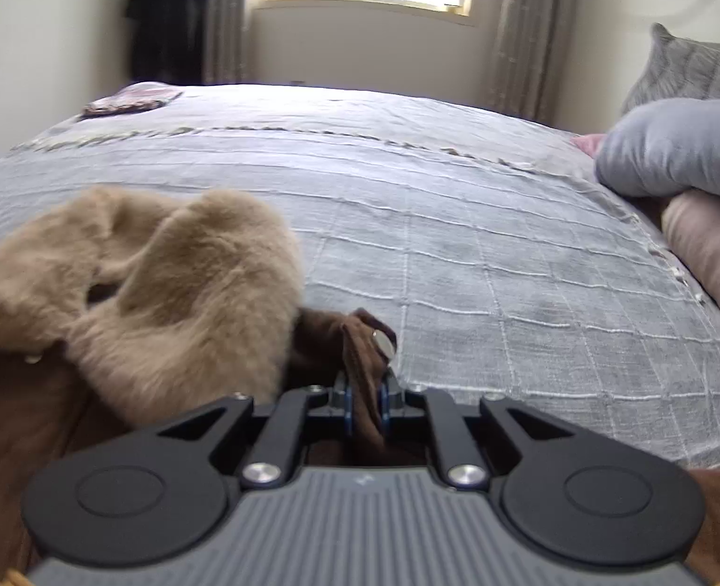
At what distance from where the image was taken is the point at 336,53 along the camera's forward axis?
6.059 ft

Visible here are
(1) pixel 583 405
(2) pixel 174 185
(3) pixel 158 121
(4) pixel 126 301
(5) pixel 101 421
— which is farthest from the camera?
(3) pixel 158 121

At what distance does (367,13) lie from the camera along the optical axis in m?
1.684

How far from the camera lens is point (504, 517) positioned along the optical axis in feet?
0.150

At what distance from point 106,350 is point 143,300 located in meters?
0.036

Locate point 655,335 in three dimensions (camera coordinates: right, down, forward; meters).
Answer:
(0.309, 0.044, 0.266)

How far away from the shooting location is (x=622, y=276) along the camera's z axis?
13.66 inches

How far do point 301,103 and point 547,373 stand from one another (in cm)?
96.0

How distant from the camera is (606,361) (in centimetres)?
23.4

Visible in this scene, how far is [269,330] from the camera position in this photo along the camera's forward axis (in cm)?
17.3

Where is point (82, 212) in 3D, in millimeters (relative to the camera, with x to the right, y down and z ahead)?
(-238, -69, 223)

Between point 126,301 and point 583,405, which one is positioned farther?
point 583,405

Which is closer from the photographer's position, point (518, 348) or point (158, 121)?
point (518, 348)

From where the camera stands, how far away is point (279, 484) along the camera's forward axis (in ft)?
0.183

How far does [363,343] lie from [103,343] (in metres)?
0.143

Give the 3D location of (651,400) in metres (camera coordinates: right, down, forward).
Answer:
(0.238, 0.088, 0.201)

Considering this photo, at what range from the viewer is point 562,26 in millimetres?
1450

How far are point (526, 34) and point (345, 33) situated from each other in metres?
1.136

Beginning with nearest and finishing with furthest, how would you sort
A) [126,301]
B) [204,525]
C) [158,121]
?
[204,525]
[126,301]
[158,121]

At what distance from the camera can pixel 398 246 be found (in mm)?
328

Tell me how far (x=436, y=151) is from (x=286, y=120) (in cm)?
34.2

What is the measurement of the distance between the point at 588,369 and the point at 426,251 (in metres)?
0.182

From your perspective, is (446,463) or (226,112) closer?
(446,463)
